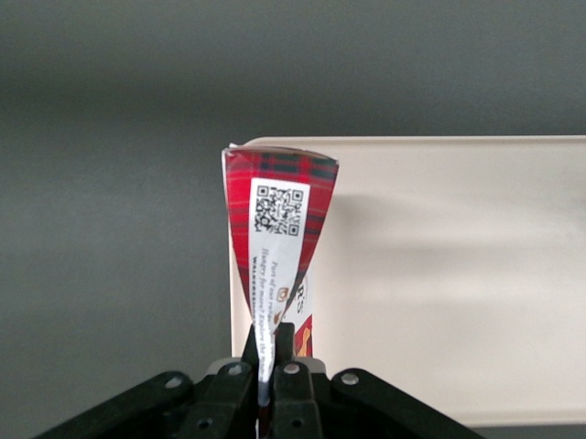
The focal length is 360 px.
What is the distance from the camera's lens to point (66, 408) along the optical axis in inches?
12.91

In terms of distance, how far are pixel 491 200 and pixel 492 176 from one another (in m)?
0.023

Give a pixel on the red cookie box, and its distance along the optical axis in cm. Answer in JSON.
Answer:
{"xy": [277, 233], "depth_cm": 11.7}

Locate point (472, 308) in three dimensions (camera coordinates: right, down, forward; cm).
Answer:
(16.5, 7.9, 32.9)

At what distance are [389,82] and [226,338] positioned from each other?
0.912ft

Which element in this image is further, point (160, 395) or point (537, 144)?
point (537, 144)

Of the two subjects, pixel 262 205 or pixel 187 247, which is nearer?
pixel 262 205

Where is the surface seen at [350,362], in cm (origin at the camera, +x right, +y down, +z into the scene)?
(5.1, 12.8, 32.8)

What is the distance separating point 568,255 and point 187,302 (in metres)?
0.355

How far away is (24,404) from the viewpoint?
327 millimetres

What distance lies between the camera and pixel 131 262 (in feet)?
1.058

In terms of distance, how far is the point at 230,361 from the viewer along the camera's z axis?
12.1cm

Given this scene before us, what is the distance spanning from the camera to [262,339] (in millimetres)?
118

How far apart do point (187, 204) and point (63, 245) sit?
0.388 ft

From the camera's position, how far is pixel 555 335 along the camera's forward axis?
1.082 ft

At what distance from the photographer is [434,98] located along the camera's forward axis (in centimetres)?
32.2

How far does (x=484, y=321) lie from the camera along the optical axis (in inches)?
12.96
